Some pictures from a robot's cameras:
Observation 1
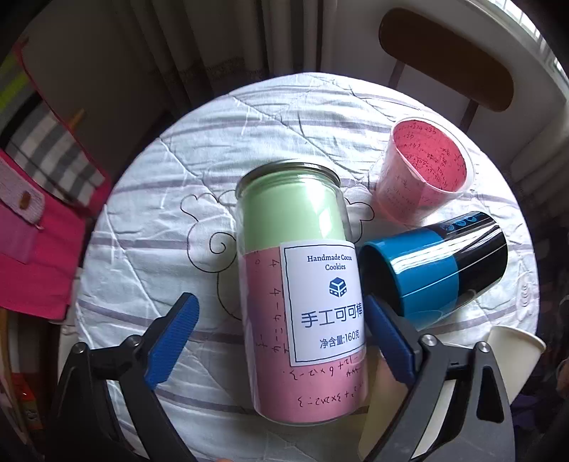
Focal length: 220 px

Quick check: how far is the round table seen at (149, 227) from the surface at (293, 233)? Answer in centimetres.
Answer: Around 14.1 cm.
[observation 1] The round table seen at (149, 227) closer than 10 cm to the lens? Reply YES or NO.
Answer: NO
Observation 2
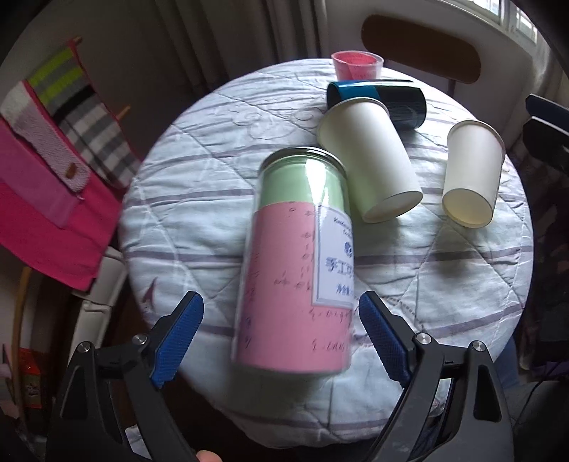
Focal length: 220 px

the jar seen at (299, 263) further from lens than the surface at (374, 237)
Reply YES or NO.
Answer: NO
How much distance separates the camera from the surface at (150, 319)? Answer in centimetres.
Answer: That's 16.8 cm.
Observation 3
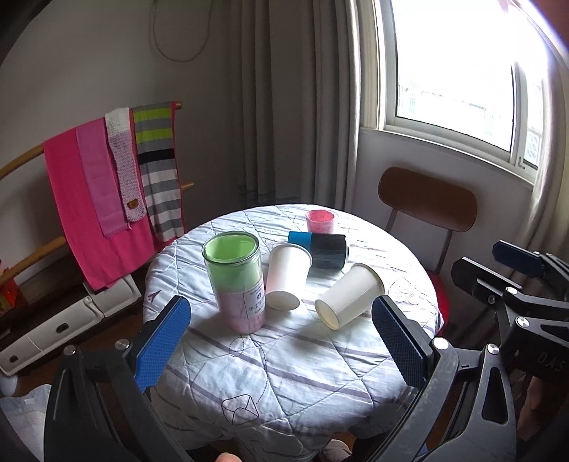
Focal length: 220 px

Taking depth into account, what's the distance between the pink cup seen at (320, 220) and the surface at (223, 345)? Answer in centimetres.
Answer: Around 30.9 cm.
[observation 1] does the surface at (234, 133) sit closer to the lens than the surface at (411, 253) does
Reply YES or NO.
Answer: NO
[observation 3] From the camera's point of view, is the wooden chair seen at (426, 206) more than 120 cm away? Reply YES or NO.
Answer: NO
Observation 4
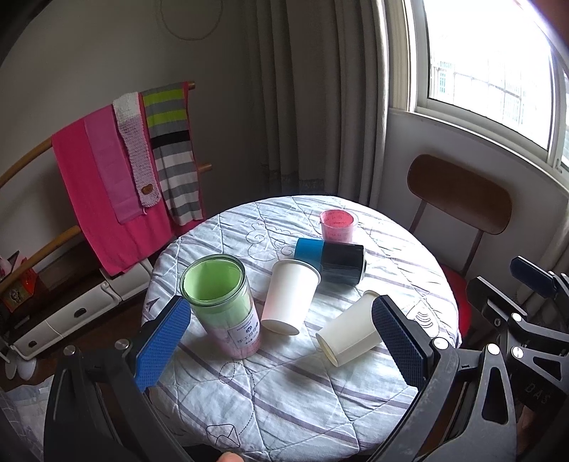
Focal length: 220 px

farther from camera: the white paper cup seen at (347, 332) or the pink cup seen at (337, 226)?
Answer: The farther one is the pink cup.
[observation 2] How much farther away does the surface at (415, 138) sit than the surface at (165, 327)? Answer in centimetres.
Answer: Roughly 12.8 cm farther from the camera.
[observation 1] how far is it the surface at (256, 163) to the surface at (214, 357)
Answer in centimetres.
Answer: I'd say 15.8 cm.
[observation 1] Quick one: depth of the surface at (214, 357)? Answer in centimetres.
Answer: Maybe 13.5 cm.
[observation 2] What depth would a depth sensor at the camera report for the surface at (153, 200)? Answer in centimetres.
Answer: That's 22.6 cm.
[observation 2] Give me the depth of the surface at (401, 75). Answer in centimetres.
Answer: Roughly 28.4 cm.
